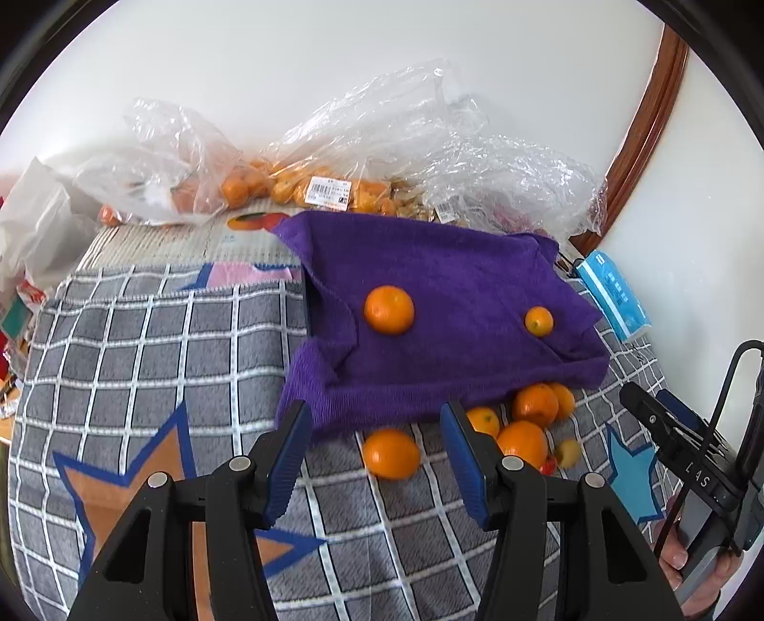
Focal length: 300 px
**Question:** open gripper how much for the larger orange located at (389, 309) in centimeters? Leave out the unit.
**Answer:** 4.1

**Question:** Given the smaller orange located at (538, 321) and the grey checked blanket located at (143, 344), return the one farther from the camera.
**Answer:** smaller orange

